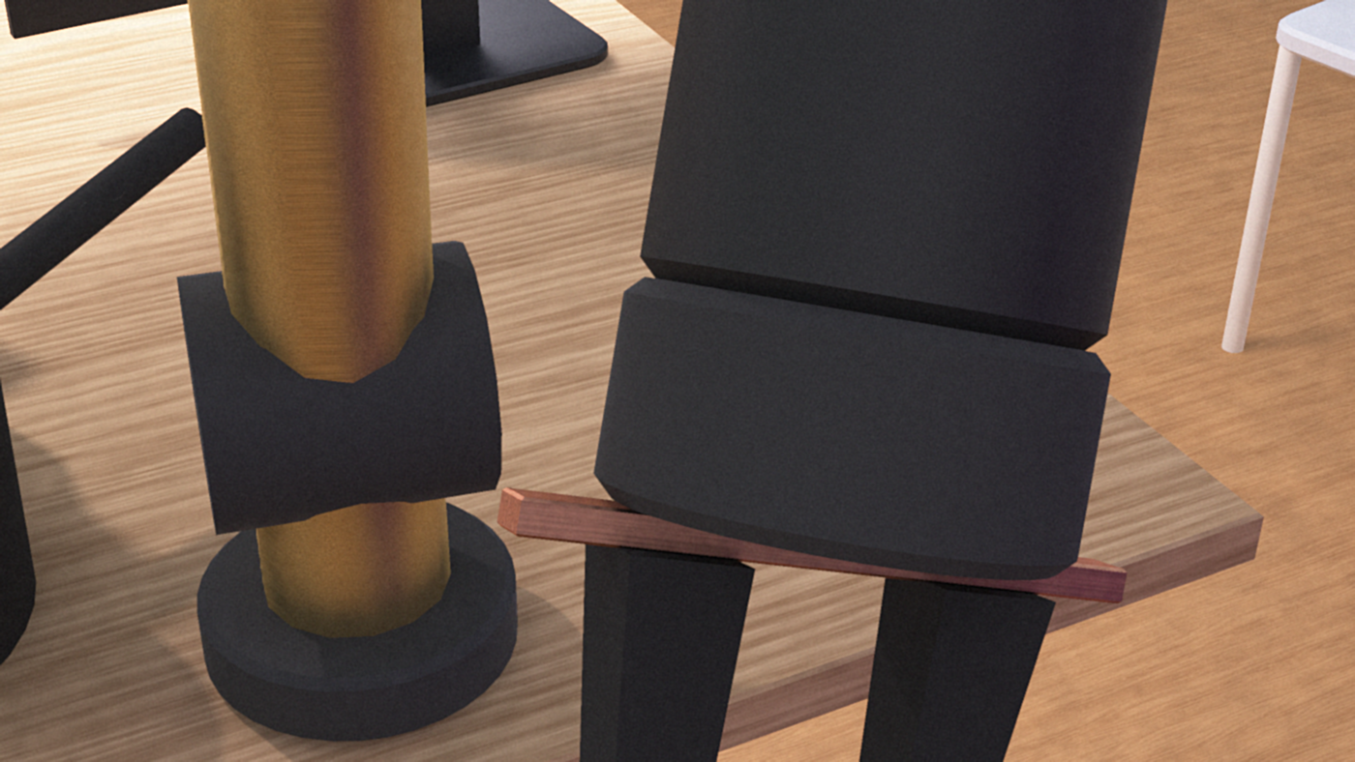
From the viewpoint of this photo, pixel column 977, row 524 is 282 mm away.
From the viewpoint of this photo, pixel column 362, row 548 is 792 mm away.
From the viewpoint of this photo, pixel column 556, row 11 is 1435 mm away.
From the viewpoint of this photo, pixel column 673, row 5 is 3587 mm away.
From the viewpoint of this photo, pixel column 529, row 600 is 892 mm away.
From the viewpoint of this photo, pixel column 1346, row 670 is 2092 mm away.
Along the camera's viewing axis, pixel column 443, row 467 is 771 mm out.
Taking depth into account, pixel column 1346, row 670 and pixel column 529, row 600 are 1444 mm apart.
